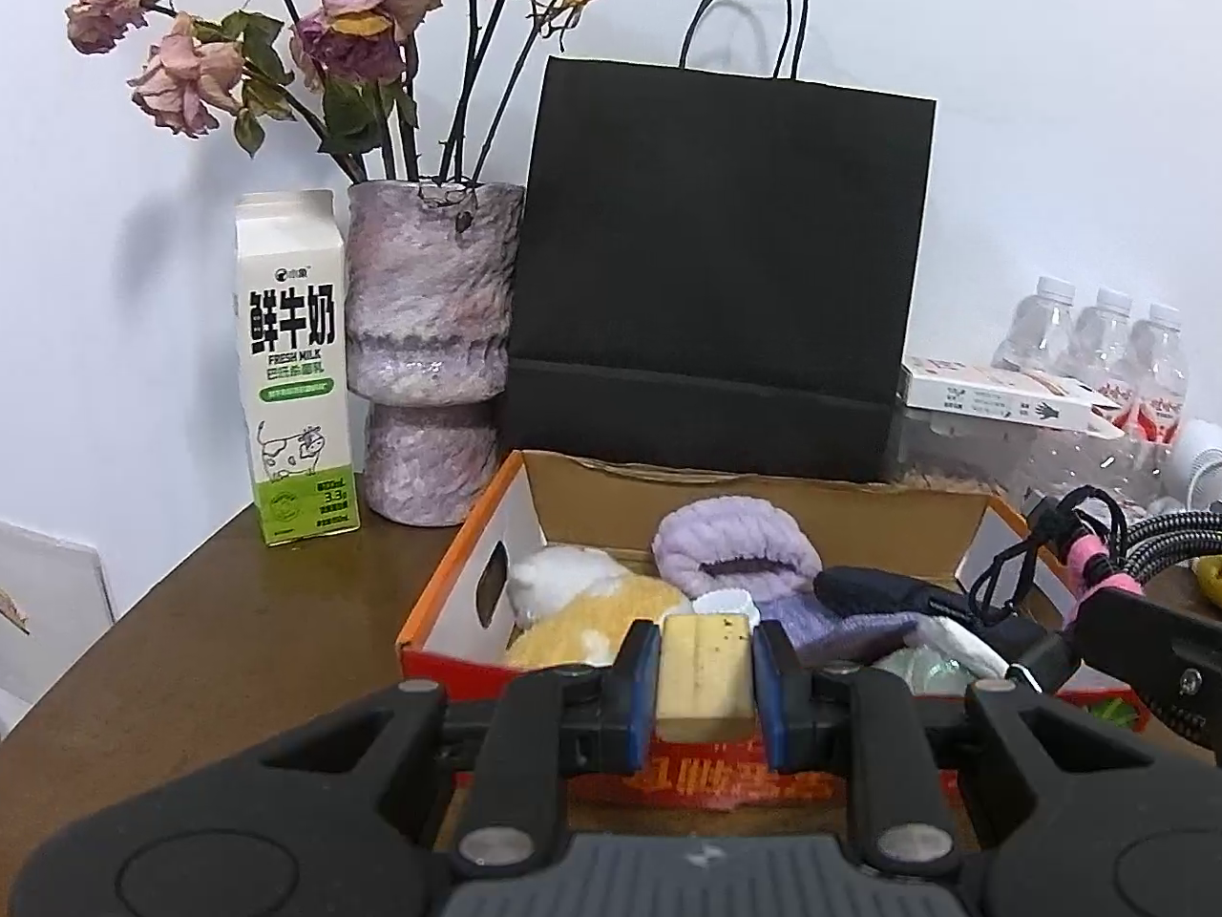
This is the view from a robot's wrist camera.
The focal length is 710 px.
**Question:** the black paper bag located at (719, 238) how wide
Measure in meters. Answer in JSON.
**Answer:** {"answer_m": 0.250}

**Question:** Of the two, the box located at (289, 293) and the pale yellow block located at (703, 655), which one is farther back? Answer in JSON.
**Answer:** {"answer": "box"}

